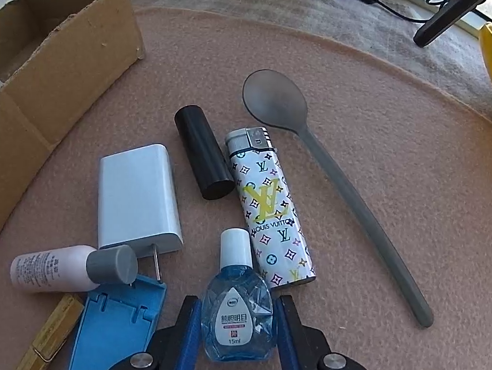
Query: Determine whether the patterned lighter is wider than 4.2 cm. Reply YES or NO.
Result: NO
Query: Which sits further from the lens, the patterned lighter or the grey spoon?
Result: the grey spoon
